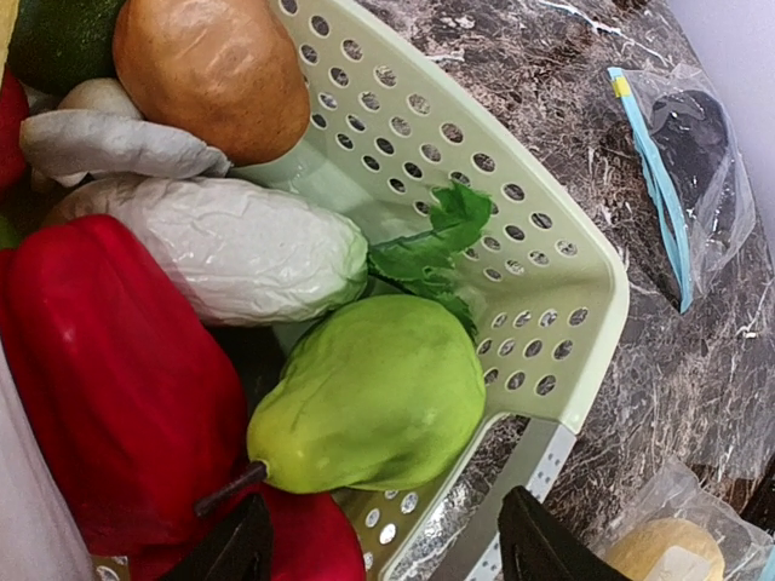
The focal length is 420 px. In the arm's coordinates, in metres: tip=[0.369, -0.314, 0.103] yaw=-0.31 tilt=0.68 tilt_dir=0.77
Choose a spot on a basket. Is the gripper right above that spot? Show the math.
Basket: pixel (396, 130)
Where the gripper would land: (365, 493)
Offset right in the image ~ 0.018 m
Offset up in the image ~ 0.121 m
Image right, in the arm's axes = (cos(yaw), sin(yaw)) = (cos(-0.31), sin(-0.31)) = (0.952, -0.305)
Image up, in the arm's axes = (-sin(yaw), cos(yaw)) = (0.305, 0.952)
Move = offset right * image right + offset up * image up = 0.018 * (0.952, -0.305) + 0.121 * (0.305, 0.952) = (0.054, 0.110) m
Goal = tip + move = (0.369, -0.314) + (0.054, 0.110) = (0.423, -0.204) m
Length of the move = sqrt(0.054**2 + 0.110**2) = 0.123 m
Lined up (within 0.02 m)? 0.123 >= 0.02, so no
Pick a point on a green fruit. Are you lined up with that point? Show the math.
Green fruit: pixel (375, 406)
Where the gripper would land: (365, 493)
Offset right in the image ~ 0.001 m
Offset up in the image ~ 0.027 m
Image right, in the arm's axes = (cos(yaw), sin(yaw)) = (cos(-0.31), sin(-0.31)) = (0.952, -0.305)
Image up, in the arm's axes = (-sin(yaw), cos(yaw)) = (0.305, 0.952)
Move = offset right * image right + offset up * image up = 0.001 * (0.952, -0.305) + 0.027 * (0.305, 0.952) = (0.009, 0.025) m
Goal = tip + move = (0.369, -0.314) + (0.009, 0.025) = (0.378, -0.289) m
Length of the move = sqrt(0.009**2 + 0.025**2) = 0.027 m
Lined up (within 0.02 m)? 0.027 >= 0.02, so no
